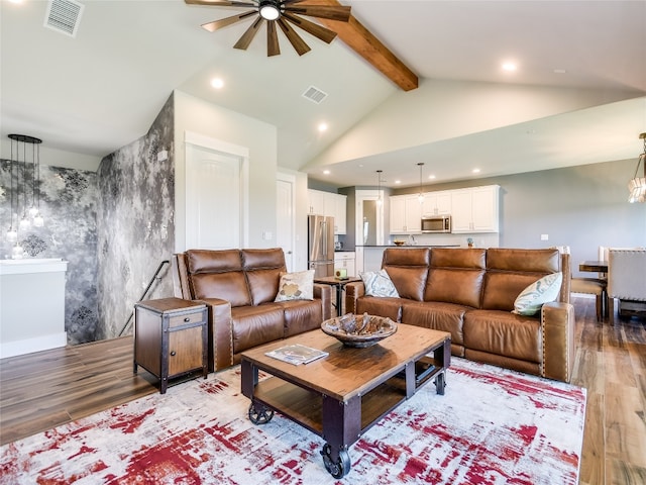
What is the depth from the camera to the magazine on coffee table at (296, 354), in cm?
192.5
